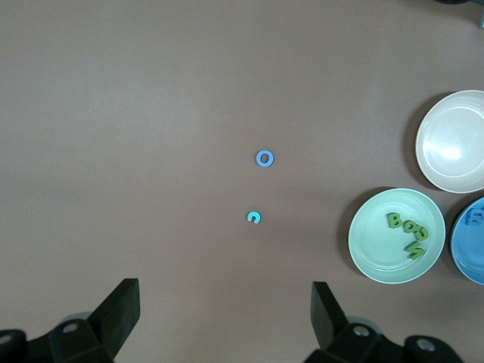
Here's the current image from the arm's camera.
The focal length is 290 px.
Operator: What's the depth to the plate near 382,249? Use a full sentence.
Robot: The z-distance from the camera to the plate near 382,249 is 60.7 centimetres.
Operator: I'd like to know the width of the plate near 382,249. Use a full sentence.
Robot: The real width of the plate near 382,249 is roughly 19.4 centimetres.
